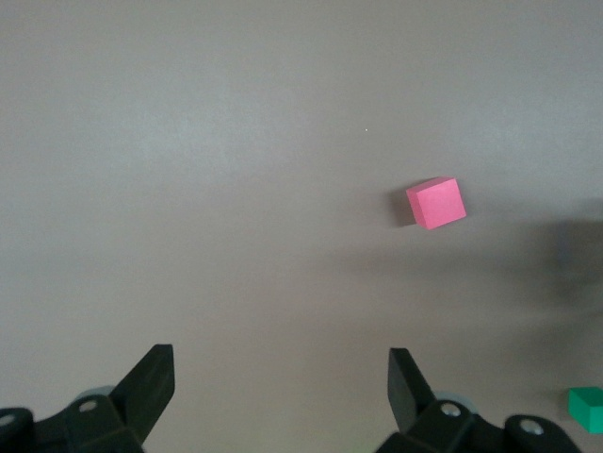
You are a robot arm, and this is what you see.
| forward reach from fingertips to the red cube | 0.375 m |
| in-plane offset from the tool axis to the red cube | 0.202 m right, 0.071 m up |
